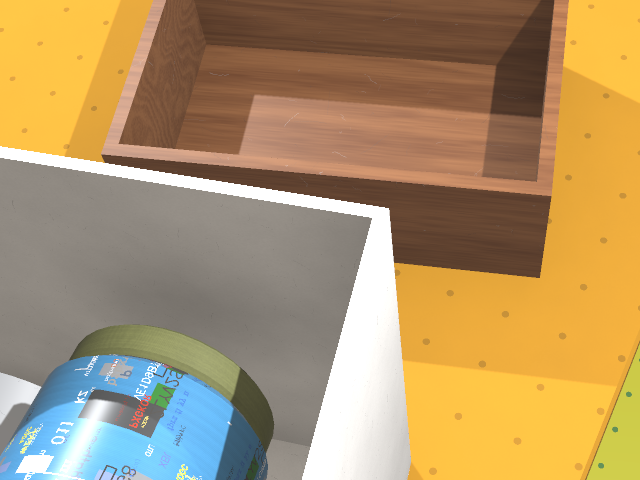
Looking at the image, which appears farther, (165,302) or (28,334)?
(28,334)

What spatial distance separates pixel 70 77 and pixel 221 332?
28.9cm

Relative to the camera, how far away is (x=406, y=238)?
1.805ft

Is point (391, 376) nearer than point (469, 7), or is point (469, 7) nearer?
point (391, 376)

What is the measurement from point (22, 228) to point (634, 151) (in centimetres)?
34.3

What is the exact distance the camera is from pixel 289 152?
2.012 ft

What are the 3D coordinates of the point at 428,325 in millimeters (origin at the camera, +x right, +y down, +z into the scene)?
(54, 43, 553)

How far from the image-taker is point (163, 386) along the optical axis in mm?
366

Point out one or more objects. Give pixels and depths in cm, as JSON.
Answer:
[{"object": "bin", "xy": [363, 112], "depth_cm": 62.2}]

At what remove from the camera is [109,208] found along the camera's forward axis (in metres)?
0.366

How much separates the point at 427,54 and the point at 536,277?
0.502 feet

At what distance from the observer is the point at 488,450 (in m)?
0.516

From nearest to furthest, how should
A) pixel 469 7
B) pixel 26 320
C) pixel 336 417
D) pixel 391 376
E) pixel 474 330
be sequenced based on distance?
pixel 336 417, pixel 391 376, pixel 26 320, pixel 474 330, pixel 469 7

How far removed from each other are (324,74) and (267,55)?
3.8 cm

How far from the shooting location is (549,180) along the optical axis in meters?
0.500

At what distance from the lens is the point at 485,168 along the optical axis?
1.950 feet

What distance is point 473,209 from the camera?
1.694ft

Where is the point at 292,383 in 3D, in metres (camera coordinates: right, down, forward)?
(-0.011, 0.060, 0.459)
